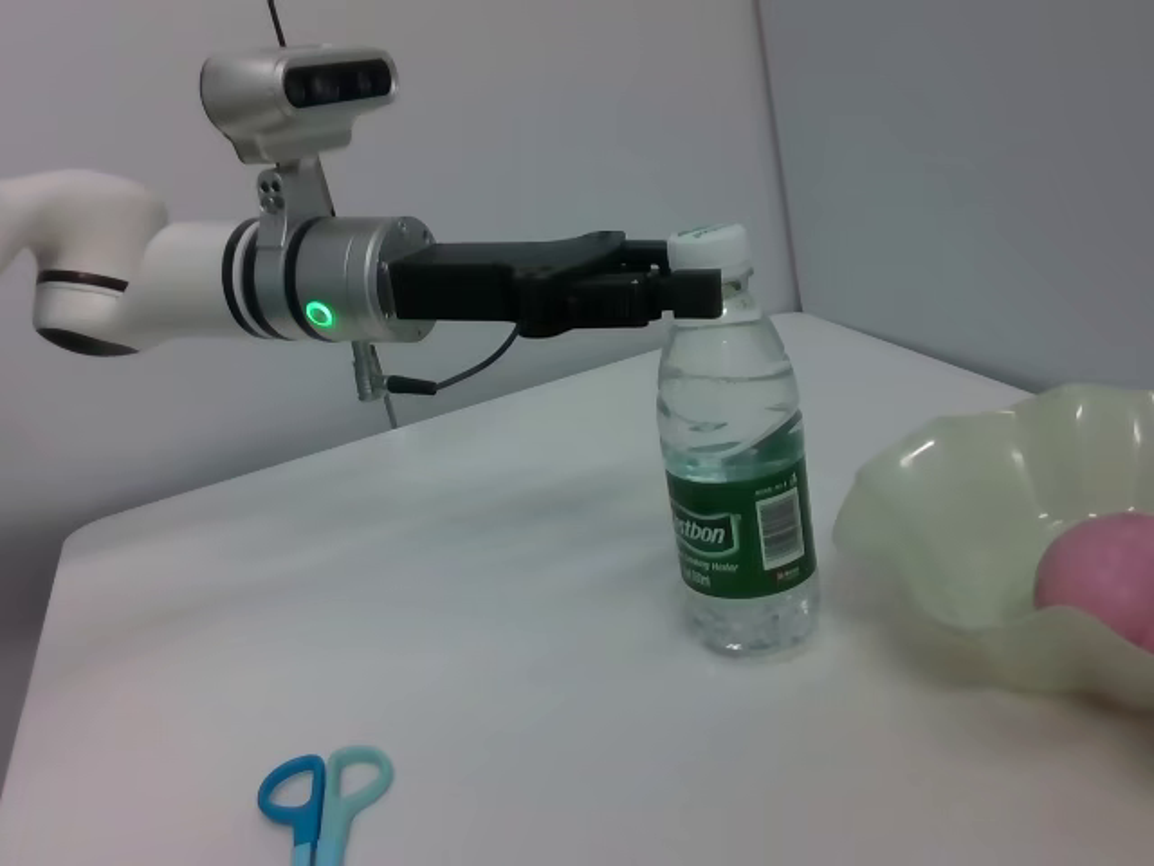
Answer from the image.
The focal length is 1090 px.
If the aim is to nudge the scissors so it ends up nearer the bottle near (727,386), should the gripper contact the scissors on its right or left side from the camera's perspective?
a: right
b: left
b
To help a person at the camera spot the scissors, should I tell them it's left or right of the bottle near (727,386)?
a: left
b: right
a
